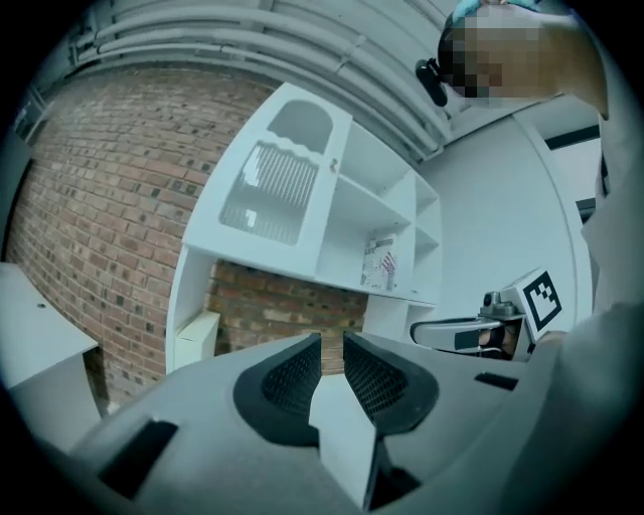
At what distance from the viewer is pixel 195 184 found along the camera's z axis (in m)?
0.49

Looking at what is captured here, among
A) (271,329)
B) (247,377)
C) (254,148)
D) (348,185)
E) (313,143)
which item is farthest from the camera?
(271,329)

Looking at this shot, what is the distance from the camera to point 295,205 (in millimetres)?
356

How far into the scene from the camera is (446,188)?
1.01 metres

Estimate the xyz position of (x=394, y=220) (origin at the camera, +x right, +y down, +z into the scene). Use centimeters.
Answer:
(29.2, -15.7, 61.2)

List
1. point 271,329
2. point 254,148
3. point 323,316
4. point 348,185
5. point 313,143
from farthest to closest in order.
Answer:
point 323,316, point 271,329, point 348,185, point 313,143, point 254,148

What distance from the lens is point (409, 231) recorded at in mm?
603

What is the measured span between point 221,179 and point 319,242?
0.881 ft

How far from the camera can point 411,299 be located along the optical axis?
54.3 cm

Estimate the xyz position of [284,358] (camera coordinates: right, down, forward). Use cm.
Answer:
(-2.2, 5.3, 7.0)

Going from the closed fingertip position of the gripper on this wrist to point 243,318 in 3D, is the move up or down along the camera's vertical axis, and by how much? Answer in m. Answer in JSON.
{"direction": "down", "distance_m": 0.192}

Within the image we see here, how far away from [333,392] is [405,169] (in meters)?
1.15

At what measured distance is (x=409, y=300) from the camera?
54.1cm

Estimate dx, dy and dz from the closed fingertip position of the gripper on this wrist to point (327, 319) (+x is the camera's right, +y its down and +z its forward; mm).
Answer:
(-4, 248, 599)

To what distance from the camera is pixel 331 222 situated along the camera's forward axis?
68.6cm

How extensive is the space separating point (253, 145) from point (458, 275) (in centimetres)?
121.9

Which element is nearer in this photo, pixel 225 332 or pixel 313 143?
pixel 313 143

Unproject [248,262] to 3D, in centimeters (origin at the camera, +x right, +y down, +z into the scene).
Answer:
(-16.1, 1.0, 29.2)

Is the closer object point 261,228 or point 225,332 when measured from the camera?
point 261,228

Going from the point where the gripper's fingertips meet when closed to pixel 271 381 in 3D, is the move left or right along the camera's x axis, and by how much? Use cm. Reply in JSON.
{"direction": "left", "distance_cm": 3.3}

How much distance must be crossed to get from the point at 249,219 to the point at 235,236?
1.92 inches

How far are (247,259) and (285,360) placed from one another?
0.27m

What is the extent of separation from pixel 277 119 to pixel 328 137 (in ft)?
0.56

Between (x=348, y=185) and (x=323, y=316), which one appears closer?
(x=348, y=185)

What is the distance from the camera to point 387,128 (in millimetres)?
1026

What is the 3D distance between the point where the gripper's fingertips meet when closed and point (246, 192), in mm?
338

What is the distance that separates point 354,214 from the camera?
0.65 m
